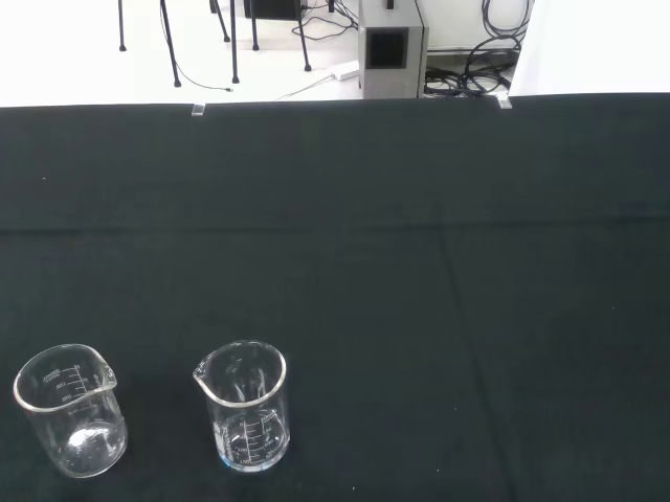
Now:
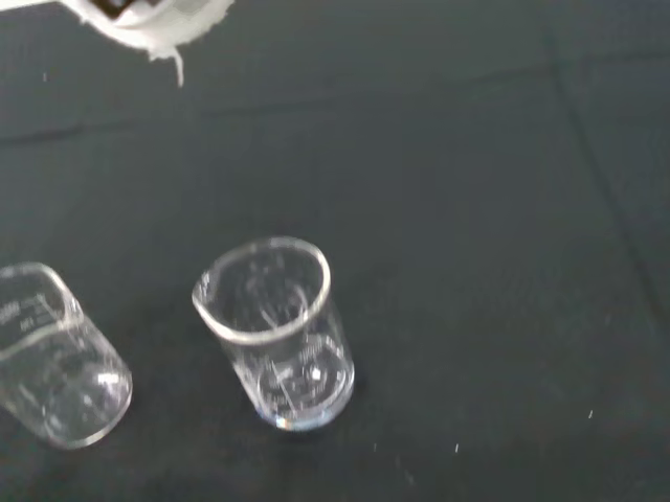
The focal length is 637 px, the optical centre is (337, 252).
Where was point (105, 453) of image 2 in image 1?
[108, 483]
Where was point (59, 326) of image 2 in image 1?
[97, 389]
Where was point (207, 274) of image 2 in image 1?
[203, 359]
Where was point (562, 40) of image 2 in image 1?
[448, 206]
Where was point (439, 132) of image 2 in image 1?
[358, 265]
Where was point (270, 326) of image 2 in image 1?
[241, 399]
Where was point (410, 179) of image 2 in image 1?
[336, 298]
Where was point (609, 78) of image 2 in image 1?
[476, 240]
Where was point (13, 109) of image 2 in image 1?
[19, 206]
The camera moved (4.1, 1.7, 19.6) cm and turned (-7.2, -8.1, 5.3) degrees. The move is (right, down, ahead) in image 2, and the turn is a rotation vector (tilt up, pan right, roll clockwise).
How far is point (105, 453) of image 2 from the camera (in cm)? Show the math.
Match in image 1: (108, 483)
Lens distortion: small
Without the rotation = (108, 483) rotated by (7.2, 8.1, -5.3) degrees = (229, 404)
Disparity in x = 229 - 105 = 124 px
Pixels from centre = 229 - 337 = -108 px
Depth = (focal length * move right - pixels from centre * move ahead) / disparity = (637 * 4.1 - (-108) * 19.6) / 124 = (2611.7 - (-2116.8)) / 124 = 4728.5 / 124 = 38.1 cm
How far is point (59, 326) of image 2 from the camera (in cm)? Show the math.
Match in image 1: (97, 389)
Lens distortion: small
Without the rotation = (97, 389) rotated by (7.2, 8.1, -5.3) degrees = (208, 319)
Disparity in x = 208 - 59 = 149 px
Pixels from centre = 208 - 337 = -129 px
Depth = (focal length * move right - pixels from centre * move ahead) / disparity = (637 * 4.1 - (-129) * 19.6) / 149 = (2611.7 - (-2528.4)) / 149 = 5140.1 / 149 = 34.5 cm
